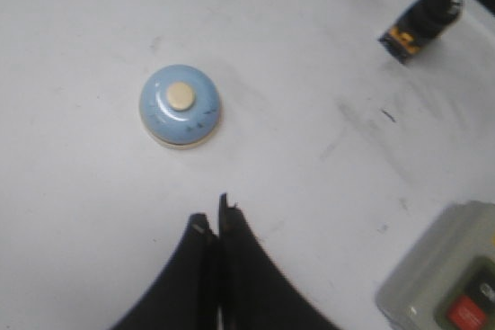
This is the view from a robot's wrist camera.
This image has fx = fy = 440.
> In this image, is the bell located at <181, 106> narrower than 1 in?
No
